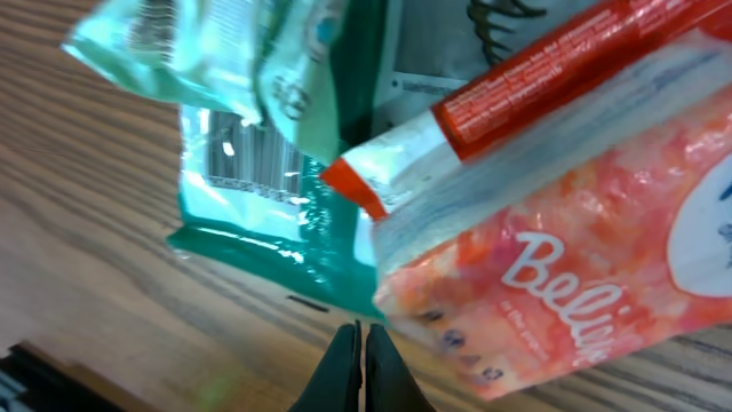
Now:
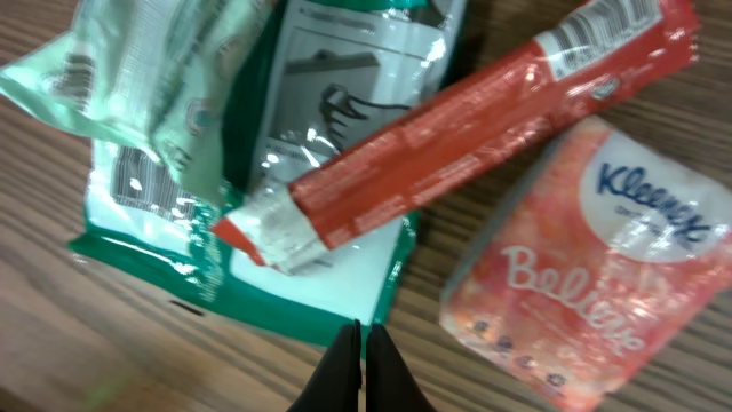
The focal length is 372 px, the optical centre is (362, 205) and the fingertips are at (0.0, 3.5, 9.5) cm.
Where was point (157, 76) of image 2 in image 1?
out of view
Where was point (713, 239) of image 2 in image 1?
out of view
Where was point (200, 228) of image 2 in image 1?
[312, 205]
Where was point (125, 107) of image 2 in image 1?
[221, 38]
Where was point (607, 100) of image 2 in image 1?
out of view
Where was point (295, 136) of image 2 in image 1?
[431, 64]
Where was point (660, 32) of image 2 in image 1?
out of view
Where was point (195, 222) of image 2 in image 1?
[305, 201]
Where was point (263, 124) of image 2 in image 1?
[385, 56]
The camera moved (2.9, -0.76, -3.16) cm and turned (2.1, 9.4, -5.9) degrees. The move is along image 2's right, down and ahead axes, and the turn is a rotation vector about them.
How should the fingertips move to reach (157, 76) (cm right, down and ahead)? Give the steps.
Same point in image 1: out of view, so can't triangulate
Estimated depth ≈ 9.6 cm
Right of the camera = (x - centre x) · depth / focal length = (157 - 362) · 9.6 / 372 = -5.3 cm
Down from the camera = (y - centre y) · depth / focal length = (76 - 205) · 9.6 / 372 = -3.3 cm
From the fingertips = (right, down, depth) - fingertips = (-5.3, -3.3, 9.6) - (0.0, 3.5, 9.5) = (-5.3, -6.8, 0.1) cm
Would closing now pinch that exact spot? no
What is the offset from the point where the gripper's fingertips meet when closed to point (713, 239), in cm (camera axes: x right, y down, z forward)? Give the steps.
Same point in image 1: out of view, so can't triangulate
Estimated depth ≈ 8.9 cm
Right of the camera = (x - centre x) · depth / focal length = (713 - 362) · 8.9 / 372 = 8.4 cm
Down from the camera = (y - centre y) · depth / focal length = (239 - 205) · 8.9 / 372 = 0.8 cm
From the fingertips = (right, down, depth) - fingertips = (8.4, 0.8, 8.9) - (0.0, 3.5, 9.5) = (8.4, -2.7, -0.6) cm
Would closing now pinch that exact spot? no
